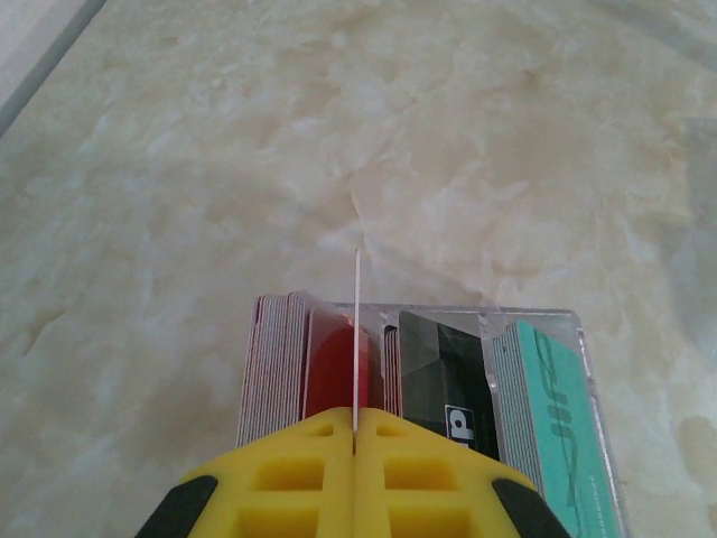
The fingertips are 0.10 meters off the work surface.
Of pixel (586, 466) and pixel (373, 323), pixel (373, 323) is higher.
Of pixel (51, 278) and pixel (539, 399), pixel (51, 278) is lower.
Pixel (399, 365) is 0.06 meters above the work surface.
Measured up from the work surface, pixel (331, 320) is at 0.07 meters.
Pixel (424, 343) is 0.05 meters above the work surface.
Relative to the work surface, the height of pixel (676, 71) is 0.00 meters.
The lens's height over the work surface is 0.19 meters.
